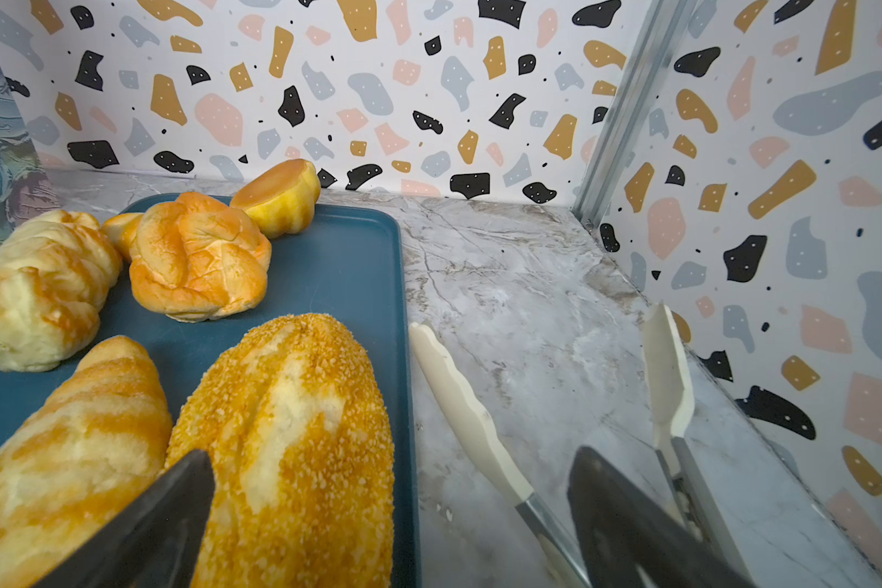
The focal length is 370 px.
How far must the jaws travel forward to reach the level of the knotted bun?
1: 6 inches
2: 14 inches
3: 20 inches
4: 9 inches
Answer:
1
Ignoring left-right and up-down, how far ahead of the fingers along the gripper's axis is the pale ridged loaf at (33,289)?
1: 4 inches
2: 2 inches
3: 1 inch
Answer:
1
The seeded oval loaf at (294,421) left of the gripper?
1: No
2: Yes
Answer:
2
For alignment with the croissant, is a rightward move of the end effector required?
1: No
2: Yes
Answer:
1
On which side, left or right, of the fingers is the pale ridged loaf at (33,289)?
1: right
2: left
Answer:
2
